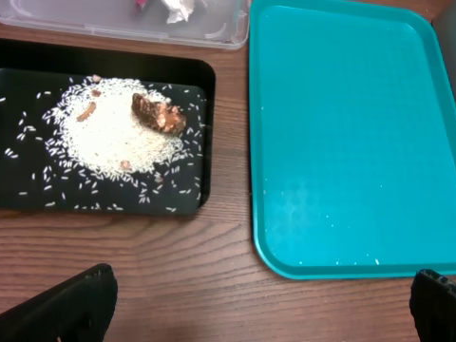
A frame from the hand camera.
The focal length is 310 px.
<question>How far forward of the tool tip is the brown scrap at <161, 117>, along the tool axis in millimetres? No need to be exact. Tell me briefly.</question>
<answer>273 millimeters more.</answer>
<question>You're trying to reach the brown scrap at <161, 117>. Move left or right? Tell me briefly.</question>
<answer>Pretty sure it's left.</answer>
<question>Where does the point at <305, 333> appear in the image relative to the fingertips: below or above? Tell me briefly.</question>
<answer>In the image, the point at <305, 333> is below the fingertips.</answer>
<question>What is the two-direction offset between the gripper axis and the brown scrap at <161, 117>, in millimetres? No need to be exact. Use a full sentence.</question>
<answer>It's 118 millimeters to the left and 27 millimeters down in the gripper's frame.</answer>
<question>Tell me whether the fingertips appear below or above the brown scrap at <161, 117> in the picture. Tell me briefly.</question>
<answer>In the picture, the fingertips are below the brown scrap at <161, 117>.</answer>
